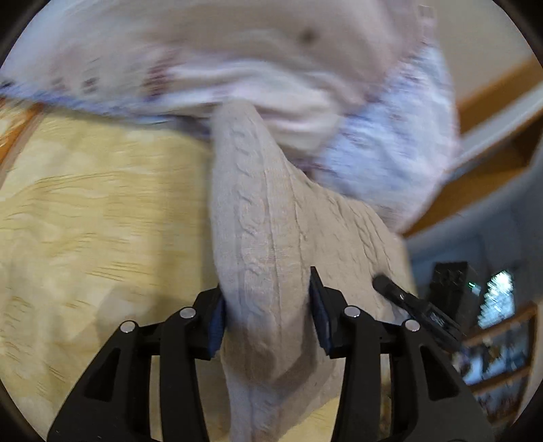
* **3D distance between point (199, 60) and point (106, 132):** 0.10 meters
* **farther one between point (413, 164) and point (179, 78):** Point (413, 164)
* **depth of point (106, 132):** 0.13 meters
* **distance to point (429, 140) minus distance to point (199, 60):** 0.17 meters
